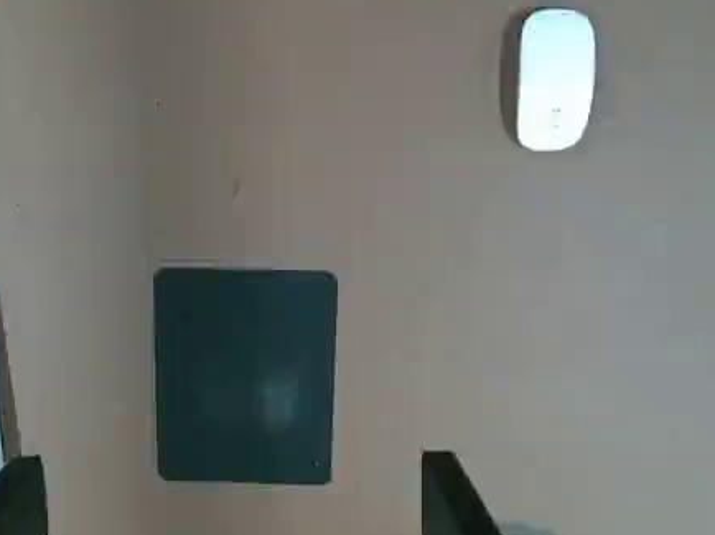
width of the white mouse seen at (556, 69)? 2.4in.
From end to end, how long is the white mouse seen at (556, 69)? 4.4in.
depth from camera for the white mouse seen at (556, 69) 19.9in.
